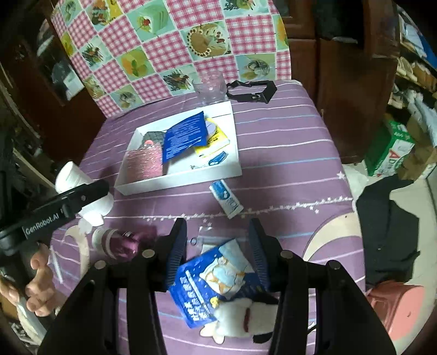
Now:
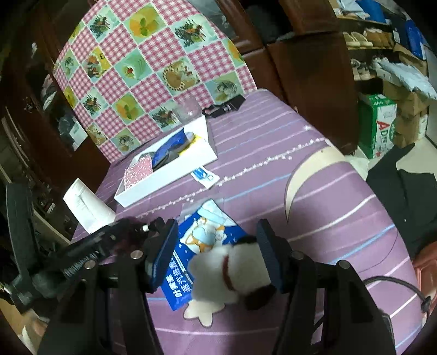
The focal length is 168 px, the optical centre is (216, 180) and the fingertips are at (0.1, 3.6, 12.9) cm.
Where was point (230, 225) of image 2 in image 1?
[250, 272]
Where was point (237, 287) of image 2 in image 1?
[252, 331]
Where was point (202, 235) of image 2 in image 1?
[222, 276]
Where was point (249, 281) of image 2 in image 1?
[263, 330]
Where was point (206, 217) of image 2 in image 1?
[228, 258]
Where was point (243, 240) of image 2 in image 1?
[262, 299]
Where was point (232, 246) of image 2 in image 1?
[252, 302]
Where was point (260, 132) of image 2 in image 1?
[291, 155]
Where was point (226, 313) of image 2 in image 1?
[237, 339]
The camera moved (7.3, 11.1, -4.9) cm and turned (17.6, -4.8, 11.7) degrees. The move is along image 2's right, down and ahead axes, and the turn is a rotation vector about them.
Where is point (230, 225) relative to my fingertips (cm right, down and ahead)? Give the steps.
Same point in image 1: (250, 272)
Lens distortion: too large to triangulate
Depth ≈ 19.6 cm
Right of the camera ≈ 1.7 cm
Down from the camera ≈ 5.4 cm
Offset = (right, down, depth) - fingertips = (1.7, 5.4, 19.6) - (0.1, 3.6, 12.9) = (1.6, 1.8, 6.7) cm
Would the fingertips close on that exact spot? no
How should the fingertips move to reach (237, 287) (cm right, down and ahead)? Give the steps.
Same point in image 1: (252, 331)
Lens distortion: too large to triangulate
Depth ≈ 12.8 cm
Right of the camera ≈ 1.9 cm
Down from the camera ≈ 9.6 cm
Offset = (right, down, depth) - fingertips = (1.9, 9.6, 12.8) - (0.1, 3.6, 12.9) = (1.8, 6.0, -0.1) cm
Would the fingertips close on that exact spot? no
